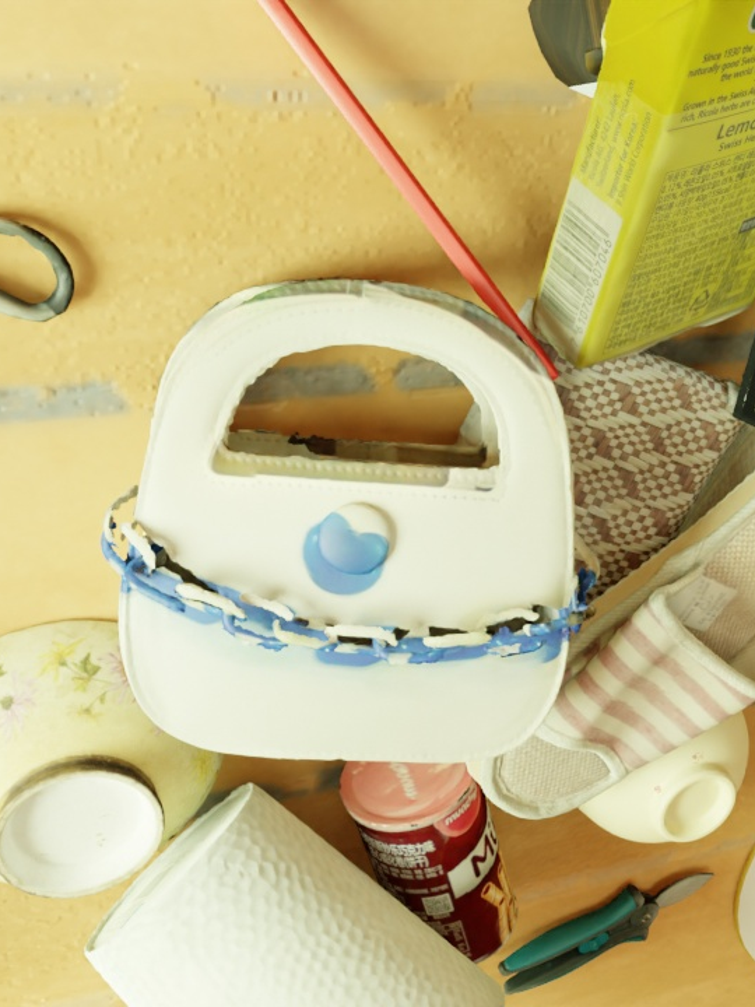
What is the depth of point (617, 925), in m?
0.802
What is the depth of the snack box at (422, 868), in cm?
67.6
